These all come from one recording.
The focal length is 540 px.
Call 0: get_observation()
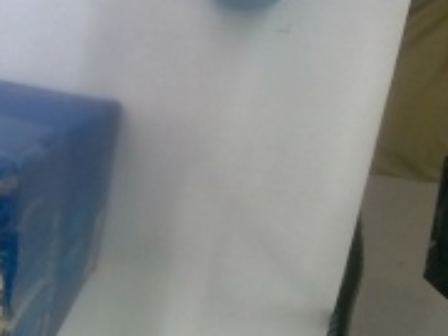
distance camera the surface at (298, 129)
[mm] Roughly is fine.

305 millimeters

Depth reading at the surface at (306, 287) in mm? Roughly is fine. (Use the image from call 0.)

325 millimeters

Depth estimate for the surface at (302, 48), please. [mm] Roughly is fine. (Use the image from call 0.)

296 millimeters

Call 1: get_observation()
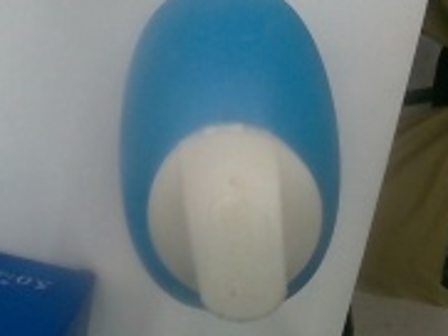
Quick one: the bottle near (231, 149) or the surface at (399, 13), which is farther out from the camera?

The surface at (399, 13)

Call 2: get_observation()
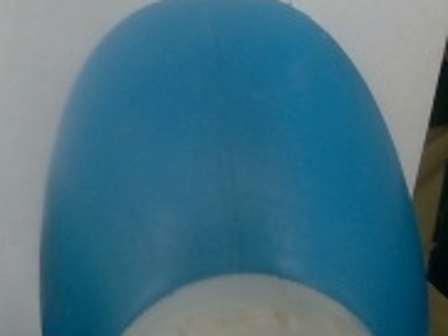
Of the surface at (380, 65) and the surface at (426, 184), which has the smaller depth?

The surface at (380, 65)

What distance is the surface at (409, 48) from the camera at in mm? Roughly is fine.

233 millimeters

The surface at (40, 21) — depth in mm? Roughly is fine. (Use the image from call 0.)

286 millimeters

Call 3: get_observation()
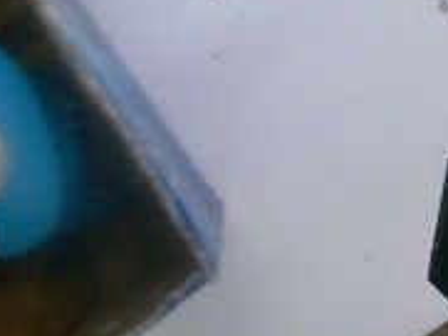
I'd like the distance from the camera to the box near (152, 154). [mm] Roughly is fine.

193 millimeters

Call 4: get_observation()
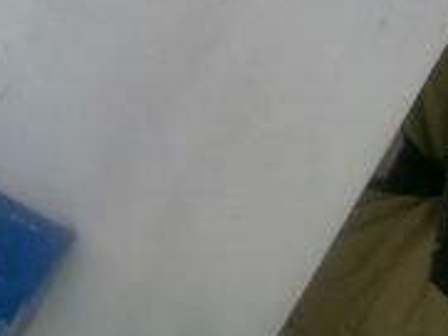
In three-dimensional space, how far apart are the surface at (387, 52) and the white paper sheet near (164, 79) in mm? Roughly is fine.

136 millimeters

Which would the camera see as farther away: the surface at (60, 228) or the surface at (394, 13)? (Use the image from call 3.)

The surface at (394, 13)

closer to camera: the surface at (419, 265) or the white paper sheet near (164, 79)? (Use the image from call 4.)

The white paper sheet near (164, 79)

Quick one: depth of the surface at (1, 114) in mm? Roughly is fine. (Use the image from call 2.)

222 millimeters

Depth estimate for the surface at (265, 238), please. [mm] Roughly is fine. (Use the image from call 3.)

355 millimeters

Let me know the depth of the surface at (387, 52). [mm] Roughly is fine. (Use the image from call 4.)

336 millimeters

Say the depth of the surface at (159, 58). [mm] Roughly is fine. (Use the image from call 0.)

294 millimeters

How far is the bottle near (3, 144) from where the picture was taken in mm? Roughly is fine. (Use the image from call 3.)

169 millimeters

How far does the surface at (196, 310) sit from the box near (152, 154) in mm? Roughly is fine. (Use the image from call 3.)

190 millimeters

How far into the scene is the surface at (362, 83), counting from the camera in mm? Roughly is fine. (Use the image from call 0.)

301 millimeters

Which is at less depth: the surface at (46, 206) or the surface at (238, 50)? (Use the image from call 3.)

The surface at (46, 206)

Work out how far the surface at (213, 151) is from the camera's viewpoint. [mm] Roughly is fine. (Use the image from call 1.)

100 millimeters

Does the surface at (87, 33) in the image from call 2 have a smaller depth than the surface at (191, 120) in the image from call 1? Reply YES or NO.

NO

